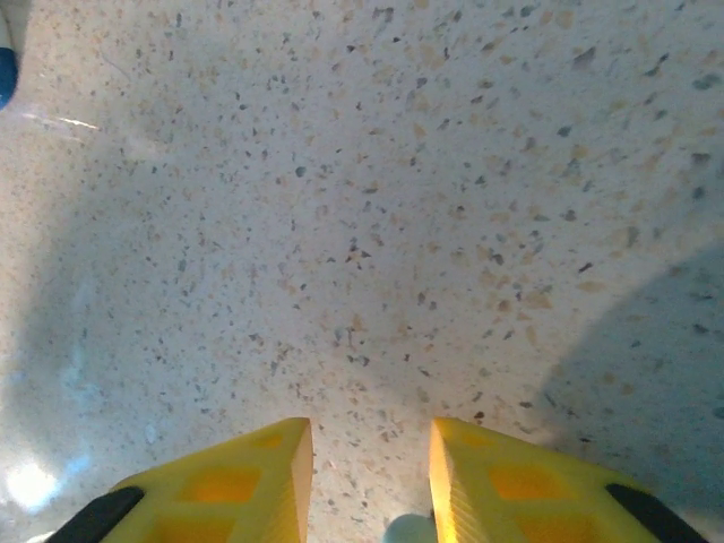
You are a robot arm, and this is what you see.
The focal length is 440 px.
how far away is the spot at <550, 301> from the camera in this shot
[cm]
8.6 cm.
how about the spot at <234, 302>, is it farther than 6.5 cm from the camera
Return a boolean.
True
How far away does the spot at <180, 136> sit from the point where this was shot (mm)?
153 mm.
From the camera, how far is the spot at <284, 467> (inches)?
2.7 in.
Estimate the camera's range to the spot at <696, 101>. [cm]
7.1 cm.
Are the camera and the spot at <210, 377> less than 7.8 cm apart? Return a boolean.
False
